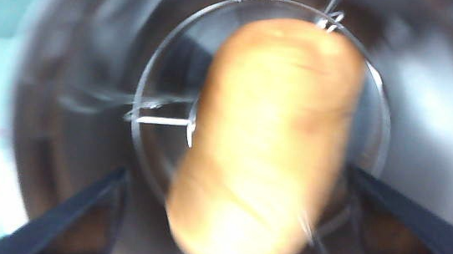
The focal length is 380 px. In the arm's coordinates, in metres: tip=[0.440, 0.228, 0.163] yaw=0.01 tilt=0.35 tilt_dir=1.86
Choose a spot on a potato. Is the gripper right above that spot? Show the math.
Potato: at (268, 145)
Spot straight below the gripper: (240, 179)
Error right in the picture: about 0.009 m
Error up in the picture: about 0.012 m
Picture right, in the arm's axes = (cos(yaw), sin(yaw)) = (cos(0.01), sin(0.01)) = (1.000, 0.010)
Picture up, in the arm's axes = (-sin(yaw), cos(yaw)) = (-0.010, 1.000)
Move = error right * picture right + error up * picture up = 0.009 * (1.000, 0.010) + 0.012 * (-0.010, 1.000) = (0.009, 0.012) m
Target = tip + move = (0.440, 0.228) + (0.009, 0.012) = (0.449, 0.240) m
Distance to move = sqrt(0.009^2 + 0.012^2) = 0.015 m
Lined up (within 0.02 m)? 0.015 < 0.02, so yes
